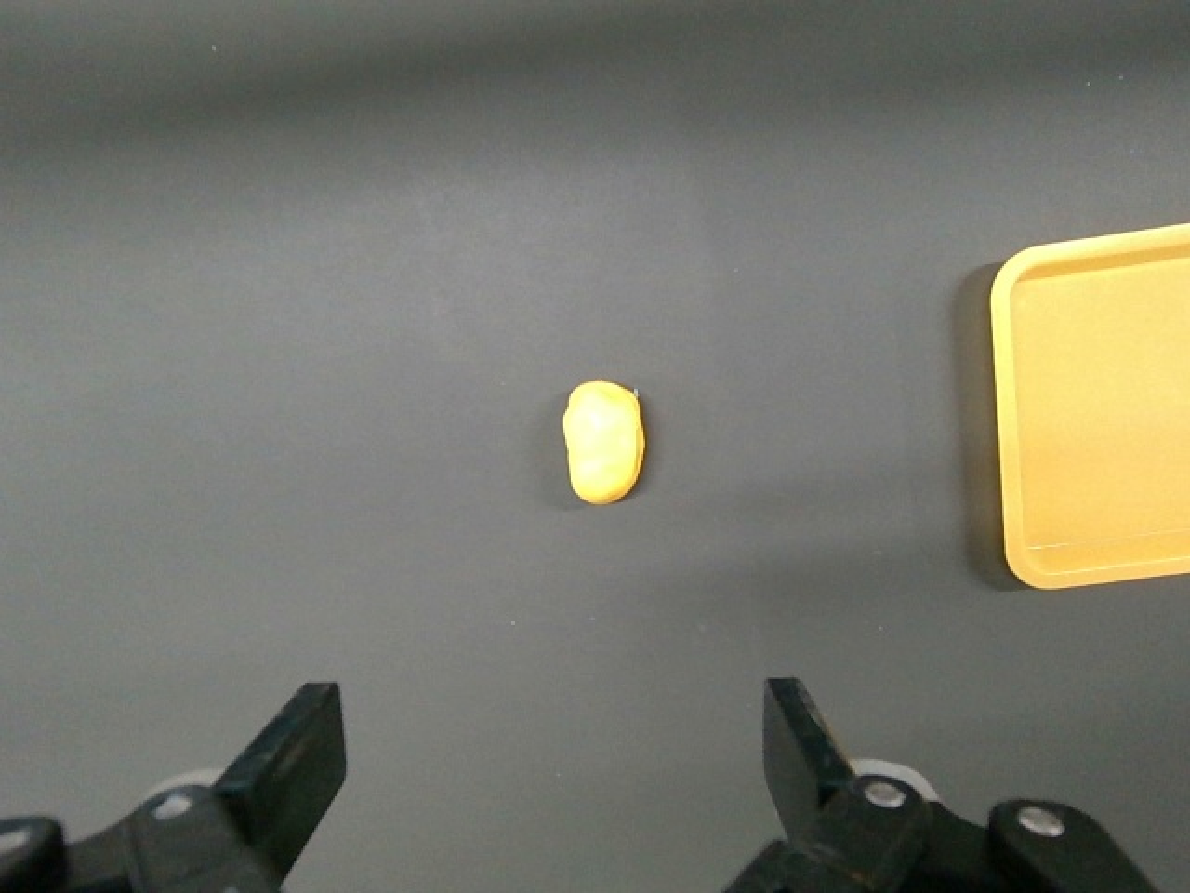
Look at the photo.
**How much jaw opening does the potato at (605, 441) require?**
It measures about 0.062 metres.

**How far away does the tray at (1014, 447) sit from the point where this was shot?**
0.547 metres from the camera.

**The potato at (605, 441) from the tray at (1014, 447), distance?**
It comes to 0.313 metres.

**What's the span of the potato at (605, 441) along its longest direction?**
0.095 metres, roughly.

